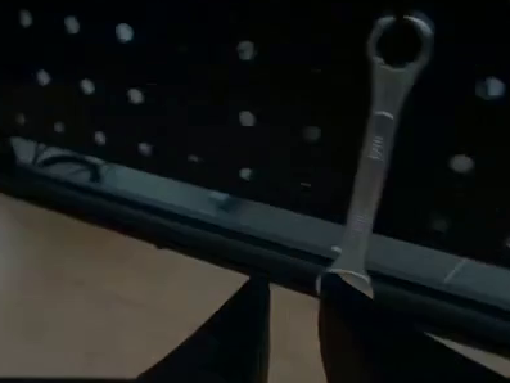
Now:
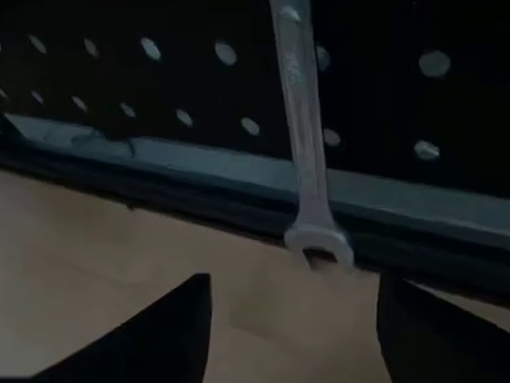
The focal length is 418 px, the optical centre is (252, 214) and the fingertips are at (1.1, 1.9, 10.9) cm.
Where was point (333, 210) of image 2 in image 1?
[365, 261]
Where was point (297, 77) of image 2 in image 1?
[378, 157]
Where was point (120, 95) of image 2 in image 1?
[194, 149]
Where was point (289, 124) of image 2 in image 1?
[354, 190]
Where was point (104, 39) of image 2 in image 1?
[204, 103]
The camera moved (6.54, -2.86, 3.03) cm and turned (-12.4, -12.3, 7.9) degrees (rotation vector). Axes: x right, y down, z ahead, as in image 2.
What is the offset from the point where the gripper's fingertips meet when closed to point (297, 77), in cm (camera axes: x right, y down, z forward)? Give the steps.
Same point in image 1: (378, 157)
Lens distortion: small
Without the rotation = (378, 157) rotated by (12.4, 12.3, -7.9) degrees = (479, 23)
Shift in x = 479 − 297 = 182 px
Pixels from centre = 479 − 252 = 227 px
Depth = (focal length × move right − pixels from centre × move ahead) ÷ shift = (418 × 6.54 − 227 × 3.03) ÷ 182 = (2733.72 − 687.81) ÷ 182 = 2045.91 ÷ 182 = 11.2 cm
Right of the camera = (x − centre x) × depth ÷ focal length = (297 − 252) × 11.2 ÷ 418 = 1.2 cm
Down from the camera = (y − centre y) × depth ÷ focal length = (77 − 214) × 11.2 ÷ 418 = -3.7 cm
Offset = (right, down, depth) − fingertips = (1.2, -3.7, 11.2) − (1.1, 1.9, 10.9) = (0.1, -5.6, 0.3) cm
Between the fingers? no
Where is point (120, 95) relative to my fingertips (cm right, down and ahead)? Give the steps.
Same point in image 1: (194, 149)
Lens distortion: small
Without the rotation = (194, 149) rotated by (12.4, 12.3, -7.9) degrees = (268, 56)
Shift in x = 268 − 120 = 148 px
Pixels from centre = 268 − 252 = 16 px
Depth = (focal length × move right − pixels from centre × move ahead) ÷ shift = (418 × 6.54 − 16 × 3.03) ÷ 148 = (2733.72 − 48.48) ÷ 148 = 2685.24 ÷ 148 = 18.1 cm
Right of the camera = (x − centre x) × depth ÷ focal length = (120 − 252) × 18.1 ÷ 418 = -5.7 cm
Down from the camera = (y − centre y) × depth ÷ focal length = (95 − 214) × 18.1 ÷ 418 = -5.2 cm
Offset = (right, down, depth) − fingertips = (-5.7, -5.2, 18.1) − (1.1, 1.9, 10.9) = (-6.8, -7.1, 7.2) cm
Between the fingers? no
